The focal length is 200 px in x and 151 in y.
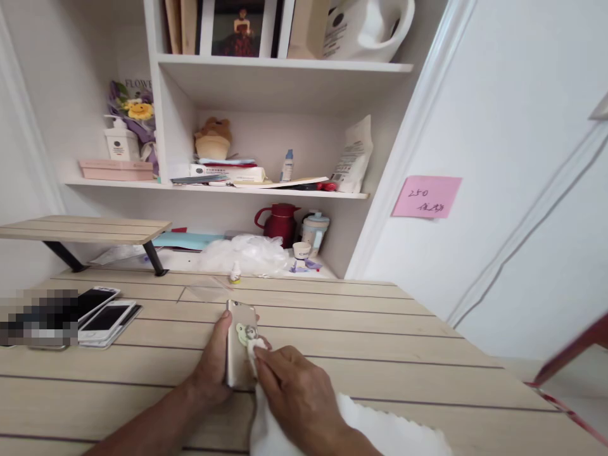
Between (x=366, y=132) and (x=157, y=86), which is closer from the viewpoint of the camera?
(x=157, y=86)

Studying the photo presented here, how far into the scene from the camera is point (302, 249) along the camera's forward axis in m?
0.807

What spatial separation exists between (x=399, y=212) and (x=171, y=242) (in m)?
0.814

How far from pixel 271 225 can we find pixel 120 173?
1.899 feet

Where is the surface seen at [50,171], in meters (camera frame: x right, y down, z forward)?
(-0.644, -0.197, 0.352)

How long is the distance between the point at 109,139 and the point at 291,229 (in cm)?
79.4

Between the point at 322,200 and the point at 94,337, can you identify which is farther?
the point at 322,200

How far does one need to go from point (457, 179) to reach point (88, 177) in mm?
1018

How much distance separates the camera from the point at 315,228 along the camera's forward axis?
2.623 feet

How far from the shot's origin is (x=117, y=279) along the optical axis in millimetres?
442

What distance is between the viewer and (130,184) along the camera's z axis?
47.8 centimetres

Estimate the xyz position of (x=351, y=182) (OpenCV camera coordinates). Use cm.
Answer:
(11.9, -16.2, 60.1)

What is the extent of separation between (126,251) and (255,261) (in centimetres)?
48.1

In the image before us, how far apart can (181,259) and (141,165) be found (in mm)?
456

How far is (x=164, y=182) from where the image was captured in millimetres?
452

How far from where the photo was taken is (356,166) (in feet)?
1.920

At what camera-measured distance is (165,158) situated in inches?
17.21

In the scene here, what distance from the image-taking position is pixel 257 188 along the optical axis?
1.715ft

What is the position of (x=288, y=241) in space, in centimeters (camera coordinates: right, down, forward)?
(-7.1, 7.9, 87.2)

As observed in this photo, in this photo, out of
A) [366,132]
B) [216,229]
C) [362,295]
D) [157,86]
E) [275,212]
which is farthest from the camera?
[216,229]

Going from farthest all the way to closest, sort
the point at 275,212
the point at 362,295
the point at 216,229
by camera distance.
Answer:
the point at 216,229 → the point at 275,212 → the point at 362,295

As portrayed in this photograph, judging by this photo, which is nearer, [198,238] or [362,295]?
[362,295]

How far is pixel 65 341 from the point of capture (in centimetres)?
25.7
